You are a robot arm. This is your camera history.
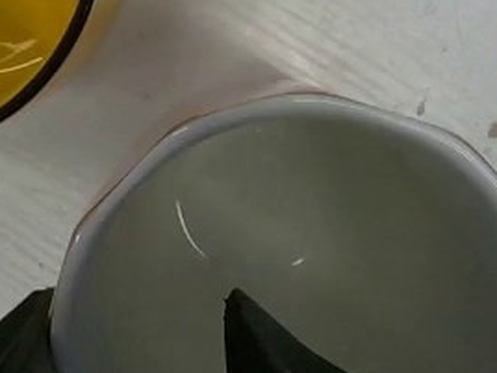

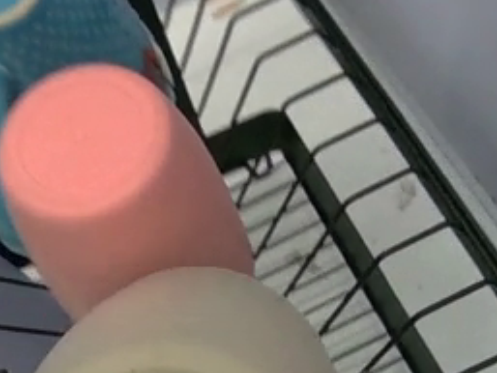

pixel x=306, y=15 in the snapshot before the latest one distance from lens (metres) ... 0.214
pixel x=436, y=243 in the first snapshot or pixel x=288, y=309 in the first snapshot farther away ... pixel x=288, y=309 in the first snapshot
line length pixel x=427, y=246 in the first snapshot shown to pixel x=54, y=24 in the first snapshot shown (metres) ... 0.122
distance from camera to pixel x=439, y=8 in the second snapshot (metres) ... 0.540
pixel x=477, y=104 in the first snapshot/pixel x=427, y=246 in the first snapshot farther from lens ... pixel x=477, y=104 in the first snapshot
